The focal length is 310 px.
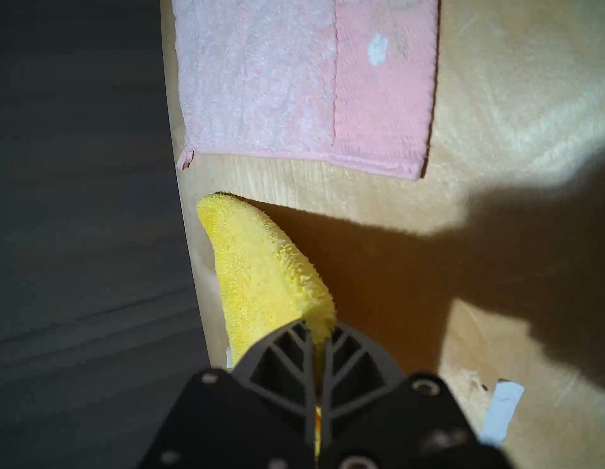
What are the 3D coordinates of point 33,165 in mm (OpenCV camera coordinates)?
(-739, -189, 748)

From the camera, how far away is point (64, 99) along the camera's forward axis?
2.446 ft

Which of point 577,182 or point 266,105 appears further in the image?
point 266,105

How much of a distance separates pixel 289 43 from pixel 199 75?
0.17 m

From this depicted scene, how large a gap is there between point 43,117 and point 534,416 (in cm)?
108.3

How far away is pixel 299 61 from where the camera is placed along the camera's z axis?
6.60 inches

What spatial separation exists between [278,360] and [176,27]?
0.40 meters

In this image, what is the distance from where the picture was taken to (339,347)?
10.1cm

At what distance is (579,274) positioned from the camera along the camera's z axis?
8.2cm

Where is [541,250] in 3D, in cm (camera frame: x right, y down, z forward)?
(7.9, 0.6, 9.1)

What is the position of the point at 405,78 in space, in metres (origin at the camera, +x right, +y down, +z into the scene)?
(0.041, -0.063, 0.117)

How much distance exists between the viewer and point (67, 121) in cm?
76.9

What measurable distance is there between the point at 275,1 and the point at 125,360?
1.22 meters

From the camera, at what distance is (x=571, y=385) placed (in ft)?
0.29

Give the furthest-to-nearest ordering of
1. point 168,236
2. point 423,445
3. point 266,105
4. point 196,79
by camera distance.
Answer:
point 168,236 > point 196,79 > point 266,105 > point 423,445

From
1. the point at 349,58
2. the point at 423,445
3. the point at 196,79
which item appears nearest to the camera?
the point at 423,445

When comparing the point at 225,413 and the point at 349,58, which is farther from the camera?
the point at 349,58

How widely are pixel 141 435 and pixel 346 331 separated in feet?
4.84

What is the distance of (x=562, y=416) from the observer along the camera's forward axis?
9.1cm

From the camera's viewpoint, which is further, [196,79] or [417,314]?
[196,79]

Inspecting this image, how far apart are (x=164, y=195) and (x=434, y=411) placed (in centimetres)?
104.5

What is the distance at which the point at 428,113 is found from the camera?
0.371 feet

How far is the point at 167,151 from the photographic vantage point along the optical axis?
946 mm
